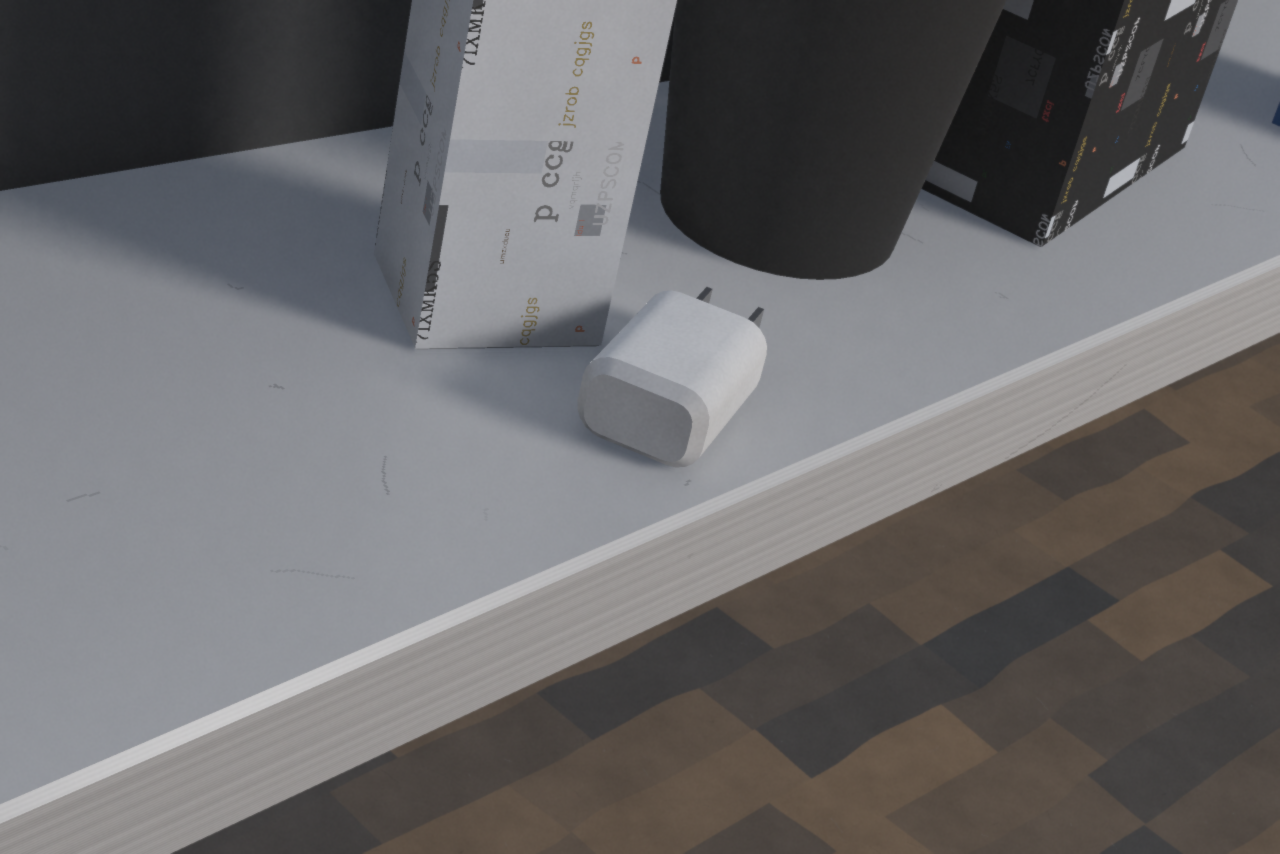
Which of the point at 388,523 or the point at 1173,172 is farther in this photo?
the point at 1173,172

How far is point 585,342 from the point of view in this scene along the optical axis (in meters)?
0.524

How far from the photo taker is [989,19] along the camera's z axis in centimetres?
54.0

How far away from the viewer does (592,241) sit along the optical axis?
50.8cm

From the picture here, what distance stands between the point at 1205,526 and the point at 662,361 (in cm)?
165.6

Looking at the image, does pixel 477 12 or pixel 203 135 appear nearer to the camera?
pixel 477 12

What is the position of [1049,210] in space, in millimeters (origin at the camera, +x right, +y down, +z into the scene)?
(104, -55, 601)

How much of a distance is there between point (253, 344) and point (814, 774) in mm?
1244

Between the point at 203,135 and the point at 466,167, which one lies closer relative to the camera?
the point at 466,167

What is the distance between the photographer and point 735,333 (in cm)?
50.3

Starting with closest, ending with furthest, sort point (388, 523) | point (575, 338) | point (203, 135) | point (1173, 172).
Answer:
point (388, 523)
point (575, 338)
point (203, 135)
point (1173, 172)

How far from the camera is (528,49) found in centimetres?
47.5

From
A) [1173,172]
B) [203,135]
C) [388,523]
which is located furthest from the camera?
[1173,172]

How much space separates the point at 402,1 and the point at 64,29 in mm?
89

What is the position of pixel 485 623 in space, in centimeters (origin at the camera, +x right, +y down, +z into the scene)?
(-2.9, 3.7, 44.7)

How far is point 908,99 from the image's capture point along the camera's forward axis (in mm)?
540

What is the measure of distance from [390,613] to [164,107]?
0.167m

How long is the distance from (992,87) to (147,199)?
212 mm

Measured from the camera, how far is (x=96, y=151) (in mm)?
542

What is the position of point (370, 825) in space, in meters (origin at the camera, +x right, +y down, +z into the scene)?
(-0.179, 0.265, 1.570)

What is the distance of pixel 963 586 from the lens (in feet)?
6.310

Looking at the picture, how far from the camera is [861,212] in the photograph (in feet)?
1.836
